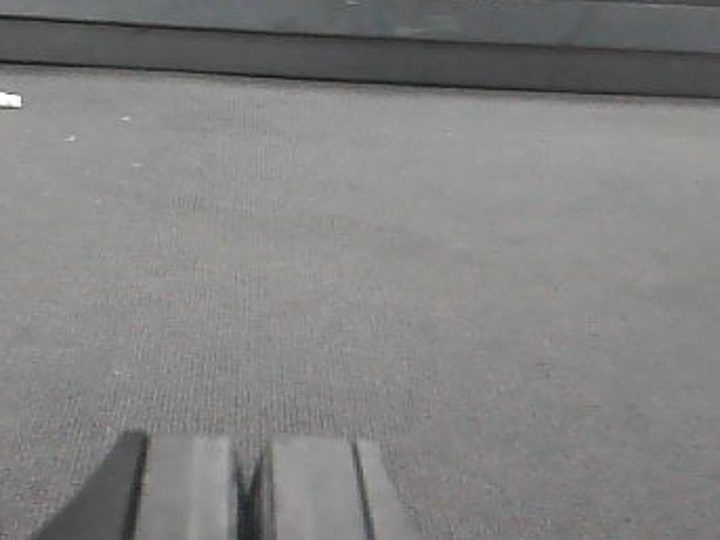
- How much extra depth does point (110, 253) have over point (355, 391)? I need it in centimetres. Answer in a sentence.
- Relative to the camera, point (110, 253) is deeper than point (355, 391) by 10.9 cm.
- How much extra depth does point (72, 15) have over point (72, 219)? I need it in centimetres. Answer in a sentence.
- Relative to the camera, point (72, 15) is deeper than point (72, 219) by 31.8 cm.
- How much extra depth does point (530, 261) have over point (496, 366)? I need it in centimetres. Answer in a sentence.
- Relative to the camera, point (530, 261) is deeper than point (496, 366) by 12.1 cm.
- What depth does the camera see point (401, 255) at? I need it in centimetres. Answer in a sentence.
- Point (401, 255) appears at a camera distance of 57.6 cm.
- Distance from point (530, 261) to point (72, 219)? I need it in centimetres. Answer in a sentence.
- Between point (72, 219) and point (530, 261), the distance is 25.6 cm.
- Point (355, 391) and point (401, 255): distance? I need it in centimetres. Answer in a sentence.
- The real-world distance between point (355, 391) and point (401, 255) is approximately 16.0 cm.
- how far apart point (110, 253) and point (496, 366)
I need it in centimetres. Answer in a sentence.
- The direct distance between point (110, 253) and point (496, 366) works out to 21.0 cm.
